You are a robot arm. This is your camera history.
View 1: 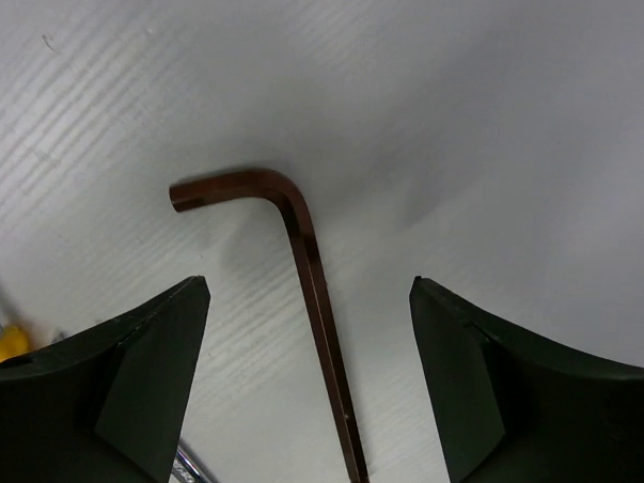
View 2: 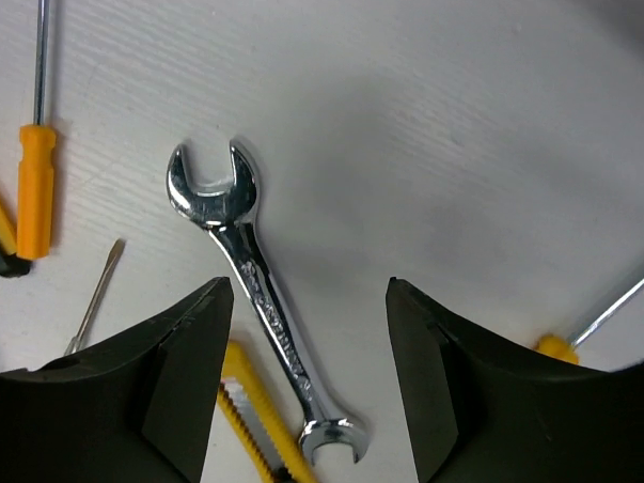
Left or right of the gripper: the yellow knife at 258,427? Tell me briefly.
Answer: Left.
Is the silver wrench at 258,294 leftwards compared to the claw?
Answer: Yes.
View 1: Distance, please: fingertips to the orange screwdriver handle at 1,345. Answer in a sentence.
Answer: The orange screwdriver handle at 1,345 is 120 millimetres away.
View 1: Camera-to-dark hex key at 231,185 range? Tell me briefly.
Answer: Depth: 153 millimetres.
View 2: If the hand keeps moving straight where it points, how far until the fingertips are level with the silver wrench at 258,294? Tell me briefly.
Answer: Approximately 10 millimetres.
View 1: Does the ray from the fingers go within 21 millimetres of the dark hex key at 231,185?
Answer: No.
